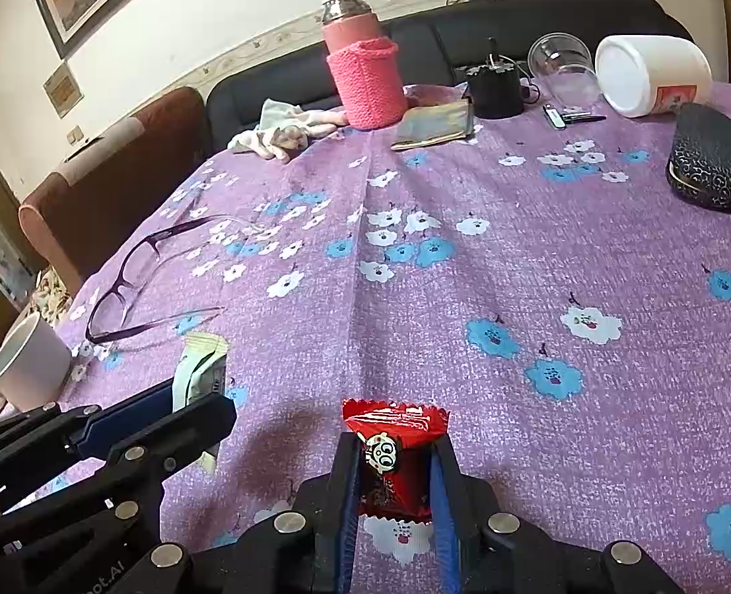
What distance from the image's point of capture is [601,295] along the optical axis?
174 mm

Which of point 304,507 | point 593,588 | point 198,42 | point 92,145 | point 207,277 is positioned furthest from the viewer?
point 198,42

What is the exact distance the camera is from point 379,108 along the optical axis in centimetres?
45.4

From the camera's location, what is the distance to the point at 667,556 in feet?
0.28

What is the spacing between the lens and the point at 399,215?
0.28 metres

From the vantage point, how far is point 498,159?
0.31m

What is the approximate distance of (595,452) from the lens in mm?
123

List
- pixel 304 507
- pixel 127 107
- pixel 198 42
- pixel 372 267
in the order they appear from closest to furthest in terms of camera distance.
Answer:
pixel 304 507 < pixel 372 267 < pixel 198 42 < pixel 127 107

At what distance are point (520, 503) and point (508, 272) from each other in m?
0.12

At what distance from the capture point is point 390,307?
0.713 ft

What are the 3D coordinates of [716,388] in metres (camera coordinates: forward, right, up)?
(0.118, 0.145, -0.033)

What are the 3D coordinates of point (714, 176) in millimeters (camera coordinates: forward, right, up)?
(173, 212, 82)

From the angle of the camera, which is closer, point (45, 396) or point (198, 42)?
point (45, 396)

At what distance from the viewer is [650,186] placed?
0.22 meters

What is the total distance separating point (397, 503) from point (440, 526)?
2.4 centimetres

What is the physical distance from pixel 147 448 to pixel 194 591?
0.07 m

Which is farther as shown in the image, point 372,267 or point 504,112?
point 504,112

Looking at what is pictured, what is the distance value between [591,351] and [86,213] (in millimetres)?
1475

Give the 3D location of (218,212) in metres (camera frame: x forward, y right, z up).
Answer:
(0.449, -0.173, 0.102)

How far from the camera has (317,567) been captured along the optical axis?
0.07 meters

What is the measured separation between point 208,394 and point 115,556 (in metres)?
0.08

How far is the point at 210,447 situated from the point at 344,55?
439 millimetres

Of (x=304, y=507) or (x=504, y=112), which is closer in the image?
(x=304, y=507)
